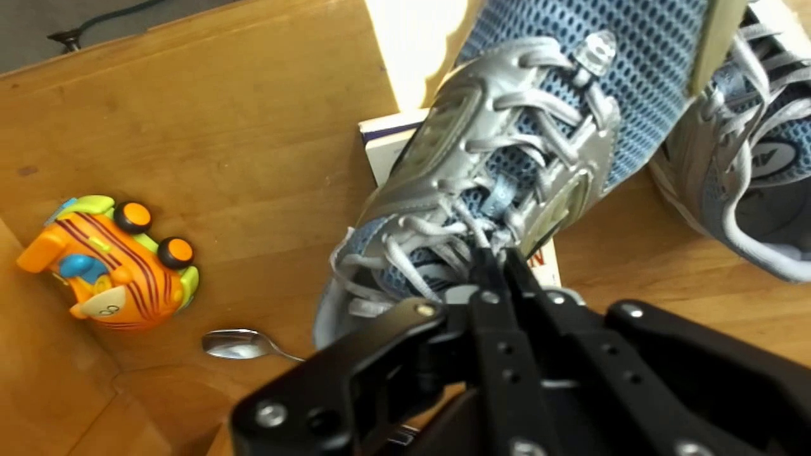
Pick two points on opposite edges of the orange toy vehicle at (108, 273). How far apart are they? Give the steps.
Physical size: about 9.5 cm
Opposite edges: (74, 316), (151, 221)
Size in the image = sqrt((151 - 74)^2 + (316 - 221)^2) = 122 px
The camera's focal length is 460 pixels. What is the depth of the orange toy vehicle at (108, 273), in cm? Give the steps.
Depth = focal length * physical size / size in the image = 460 * 9.5 / 122 = 35.8 cm
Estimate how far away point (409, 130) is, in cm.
30.3
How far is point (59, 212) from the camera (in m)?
0.365
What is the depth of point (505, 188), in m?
0.170
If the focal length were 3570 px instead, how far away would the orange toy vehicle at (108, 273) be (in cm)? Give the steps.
Depth = focal length * physical size / size in the image = 3570 * 9.5 / 122 = 278.0 cm
